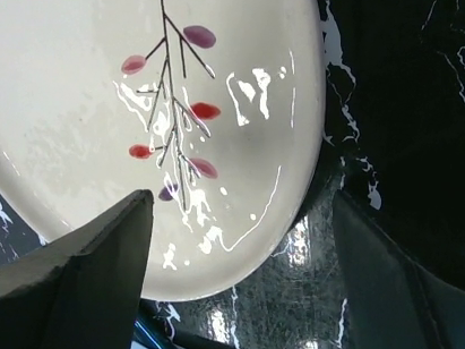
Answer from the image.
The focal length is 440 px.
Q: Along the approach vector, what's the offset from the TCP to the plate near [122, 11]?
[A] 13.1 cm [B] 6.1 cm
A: [B] 6.1 cm
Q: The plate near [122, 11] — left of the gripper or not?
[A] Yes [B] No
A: [A] Yes
